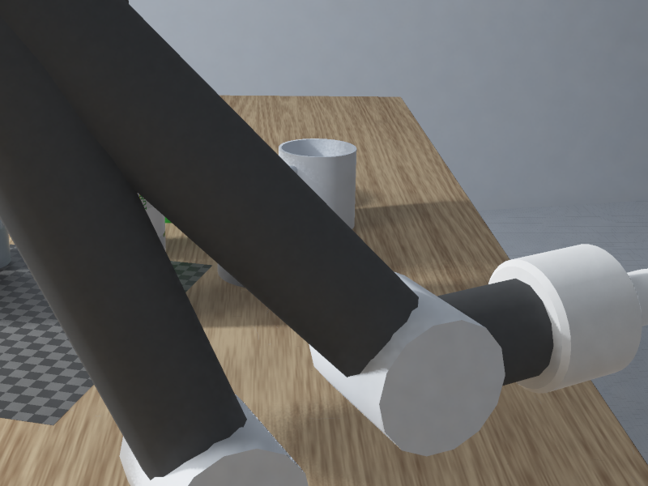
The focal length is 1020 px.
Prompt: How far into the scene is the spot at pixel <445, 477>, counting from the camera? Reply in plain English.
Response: From the lens, the spot at pixel <445, 477> is about 678 mm away.

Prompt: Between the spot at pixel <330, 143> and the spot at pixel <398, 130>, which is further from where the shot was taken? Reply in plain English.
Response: Seen from the camera, of the spot at pixel <398, 130> and the spot at pixel <330, 143> the further one is the spot at pixel <398, 130>.

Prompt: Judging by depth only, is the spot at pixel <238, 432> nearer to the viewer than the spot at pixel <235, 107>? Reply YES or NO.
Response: YES

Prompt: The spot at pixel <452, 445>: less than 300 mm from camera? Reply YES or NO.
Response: NO

